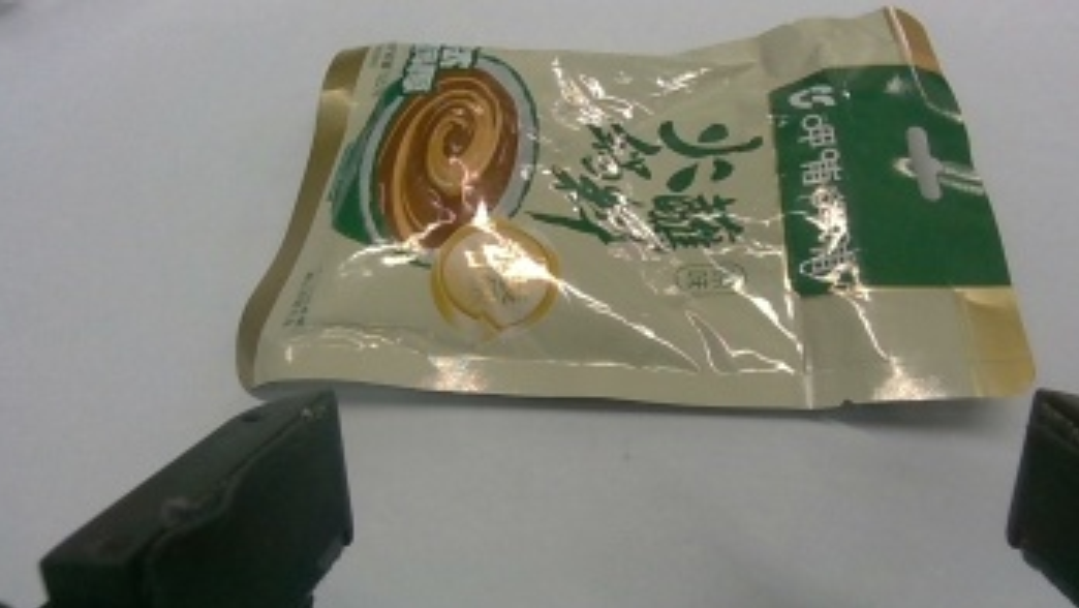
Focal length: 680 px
Check the length of the crinkled gold-and-green foil snack packet. Use inches. Number only.
Answer: 6.9
